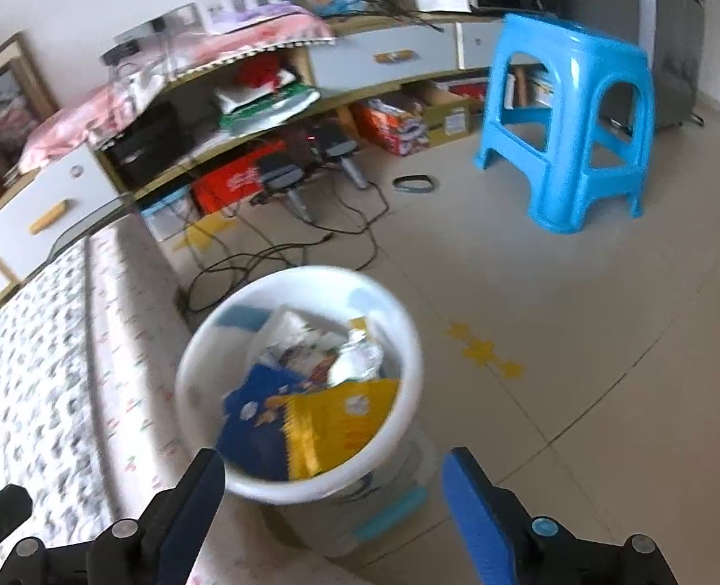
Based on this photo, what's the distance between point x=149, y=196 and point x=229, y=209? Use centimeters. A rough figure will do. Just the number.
22
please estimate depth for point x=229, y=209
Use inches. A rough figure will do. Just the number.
38
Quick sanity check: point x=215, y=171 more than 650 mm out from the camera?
Yes
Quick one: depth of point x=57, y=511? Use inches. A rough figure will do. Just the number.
7
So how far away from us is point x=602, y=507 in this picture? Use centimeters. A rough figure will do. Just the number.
39
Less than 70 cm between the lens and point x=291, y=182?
No
